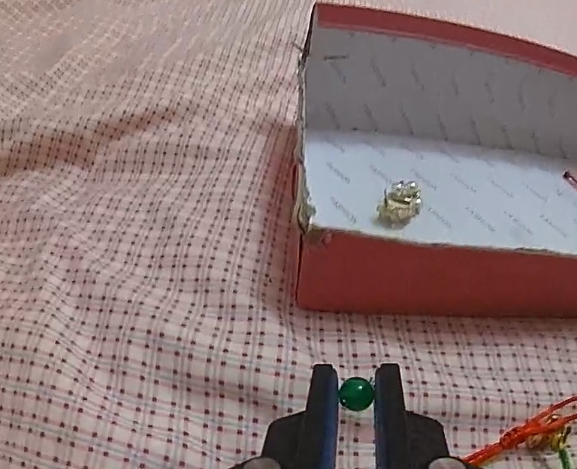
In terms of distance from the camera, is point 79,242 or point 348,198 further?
point 348,198

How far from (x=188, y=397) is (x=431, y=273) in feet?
0.34

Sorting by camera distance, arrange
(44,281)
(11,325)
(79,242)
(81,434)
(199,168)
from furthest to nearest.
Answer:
(199,168) → (79,242) → (44,281) → (11,325) → (81,434)

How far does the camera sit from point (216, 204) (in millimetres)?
234

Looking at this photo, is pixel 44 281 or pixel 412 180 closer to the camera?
pixel 44 281

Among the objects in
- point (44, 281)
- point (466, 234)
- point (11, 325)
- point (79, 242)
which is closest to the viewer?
point (11, 325)

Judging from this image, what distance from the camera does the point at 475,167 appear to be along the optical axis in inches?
11.20

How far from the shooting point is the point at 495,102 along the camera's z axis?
0.29 m

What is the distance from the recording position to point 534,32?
524 millimetres

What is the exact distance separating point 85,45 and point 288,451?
1.378ft

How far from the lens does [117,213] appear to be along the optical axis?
230mm

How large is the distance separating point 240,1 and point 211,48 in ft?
0.51

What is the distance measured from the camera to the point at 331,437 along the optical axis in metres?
0.09

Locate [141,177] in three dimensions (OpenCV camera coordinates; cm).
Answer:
(-8.5, -3.4, 25.7)

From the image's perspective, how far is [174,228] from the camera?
0.22m

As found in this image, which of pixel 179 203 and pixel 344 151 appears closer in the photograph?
pixel 179 203

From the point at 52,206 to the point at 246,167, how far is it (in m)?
0.11

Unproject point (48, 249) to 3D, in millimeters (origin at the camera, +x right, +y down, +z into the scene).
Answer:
(-117, 5, 202)

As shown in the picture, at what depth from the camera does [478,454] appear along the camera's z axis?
0.461 feet

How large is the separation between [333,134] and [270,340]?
6.73 inches

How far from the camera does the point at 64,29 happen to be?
1.330ft

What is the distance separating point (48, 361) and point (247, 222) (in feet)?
0.37

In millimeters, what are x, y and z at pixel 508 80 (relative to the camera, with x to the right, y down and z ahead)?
(144, -107, 274)
